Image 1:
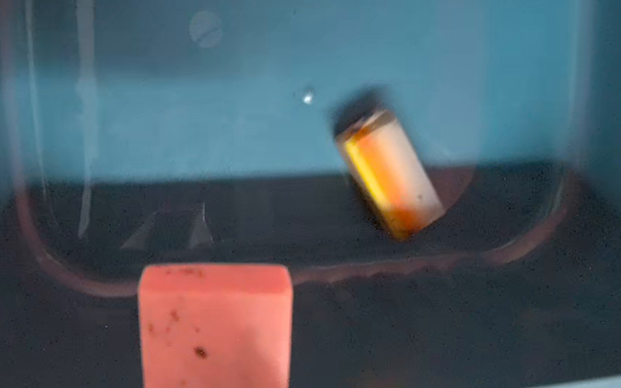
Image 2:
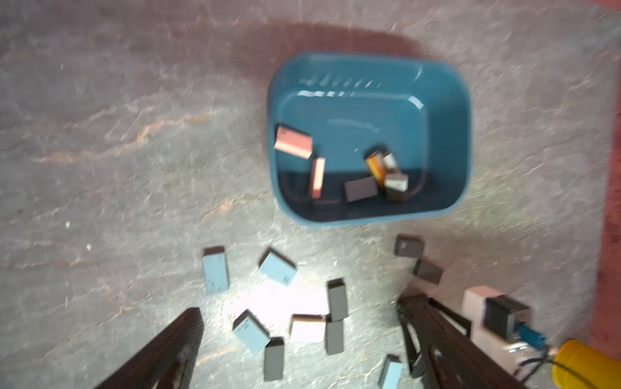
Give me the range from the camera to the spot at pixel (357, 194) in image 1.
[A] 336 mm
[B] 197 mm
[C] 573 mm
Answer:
[B] 197 mm
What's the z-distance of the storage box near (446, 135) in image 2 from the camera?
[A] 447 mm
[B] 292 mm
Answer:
[B] 292 mm
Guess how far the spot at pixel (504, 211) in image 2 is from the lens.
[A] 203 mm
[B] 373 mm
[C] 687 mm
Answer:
[B] 373 mm
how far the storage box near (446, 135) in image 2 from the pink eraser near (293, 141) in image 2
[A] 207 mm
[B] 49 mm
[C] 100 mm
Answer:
[A] 207 mm
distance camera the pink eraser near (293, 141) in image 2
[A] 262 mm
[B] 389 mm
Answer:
[A] 262 mm
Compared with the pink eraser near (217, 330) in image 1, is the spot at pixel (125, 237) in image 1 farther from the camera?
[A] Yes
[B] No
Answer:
[A] Yes
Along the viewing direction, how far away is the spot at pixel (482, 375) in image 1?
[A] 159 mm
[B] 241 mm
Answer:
[A] 159 mm
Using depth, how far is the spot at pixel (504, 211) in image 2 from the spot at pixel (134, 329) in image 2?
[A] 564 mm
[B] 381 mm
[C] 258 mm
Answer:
[A] 564 mm
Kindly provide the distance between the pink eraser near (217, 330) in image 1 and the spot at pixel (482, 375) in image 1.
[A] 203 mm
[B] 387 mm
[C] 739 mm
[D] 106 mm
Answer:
[D] 106 mm
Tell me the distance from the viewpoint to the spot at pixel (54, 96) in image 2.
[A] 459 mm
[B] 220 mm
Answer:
[B] 220 mm
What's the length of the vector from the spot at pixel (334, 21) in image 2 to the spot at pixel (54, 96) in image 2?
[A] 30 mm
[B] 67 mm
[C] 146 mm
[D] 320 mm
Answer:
[D] 320 mm
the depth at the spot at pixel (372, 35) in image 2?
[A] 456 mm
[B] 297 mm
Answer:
[B] 297 mm
